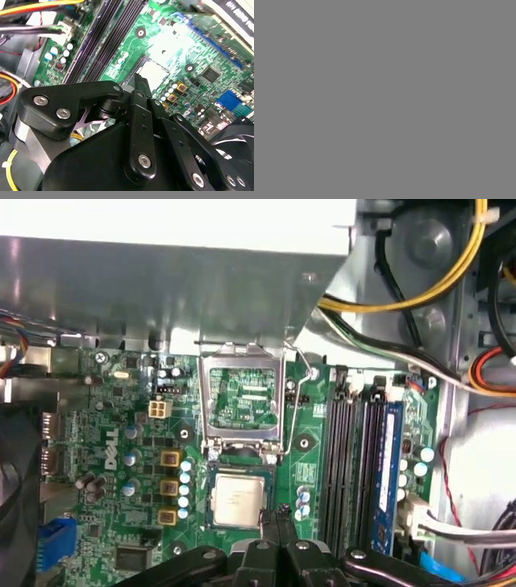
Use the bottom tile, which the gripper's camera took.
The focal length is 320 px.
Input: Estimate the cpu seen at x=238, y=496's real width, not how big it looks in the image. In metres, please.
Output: About 0.033 m
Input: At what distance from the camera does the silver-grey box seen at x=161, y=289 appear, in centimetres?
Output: About 8.7 cm
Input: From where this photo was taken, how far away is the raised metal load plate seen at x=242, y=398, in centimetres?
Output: About 19.9 cm
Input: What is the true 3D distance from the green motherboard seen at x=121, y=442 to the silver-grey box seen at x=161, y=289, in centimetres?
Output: About 14.2 cm
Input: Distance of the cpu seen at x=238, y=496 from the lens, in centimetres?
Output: About 19.6 cm
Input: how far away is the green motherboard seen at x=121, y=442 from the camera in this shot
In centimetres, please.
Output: About 20.2 cm
